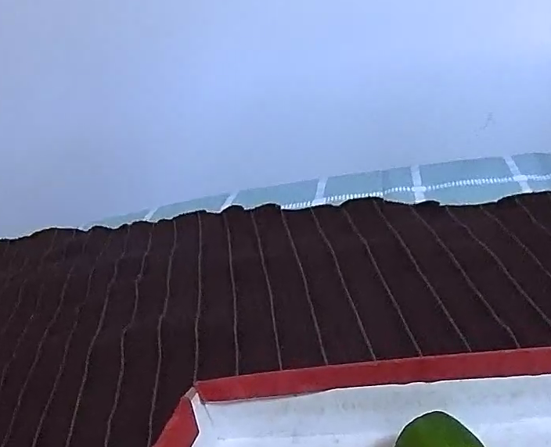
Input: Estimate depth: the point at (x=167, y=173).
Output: 88.3 cm
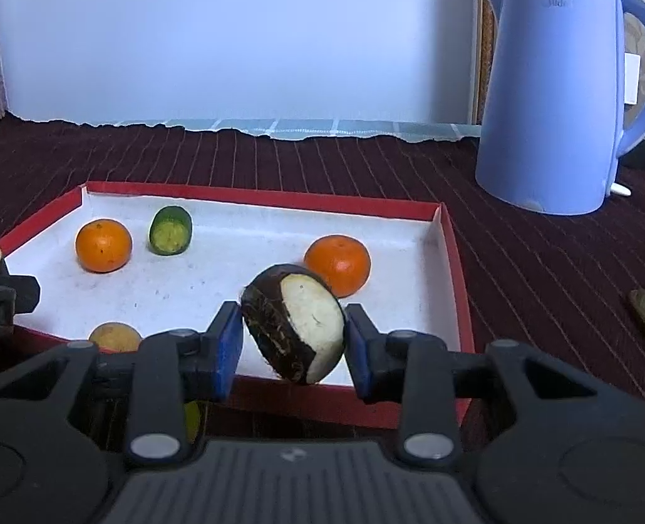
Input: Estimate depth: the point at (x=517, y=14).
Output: 35.7 cm
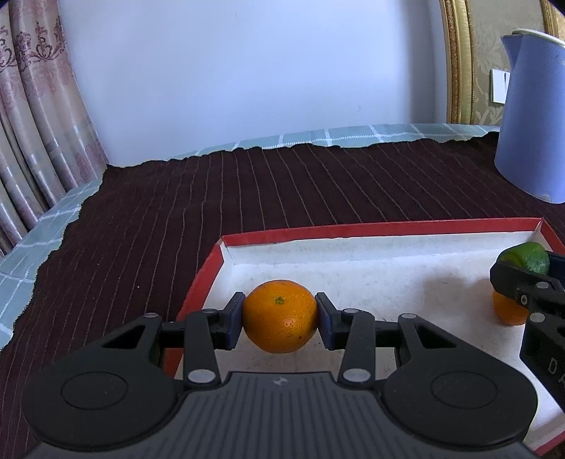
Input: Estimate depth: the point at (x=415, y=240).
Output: 19.4 cm
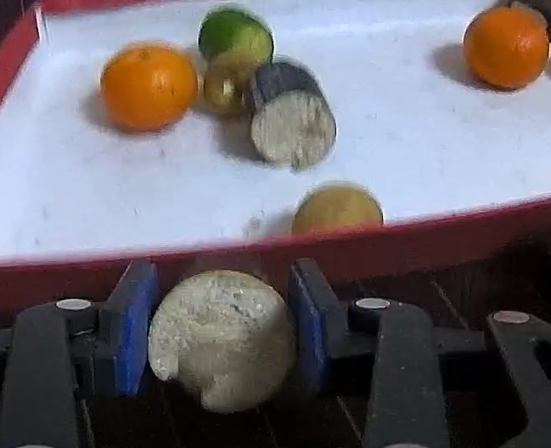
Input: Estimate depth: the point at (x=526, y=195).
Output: 23.3 cm
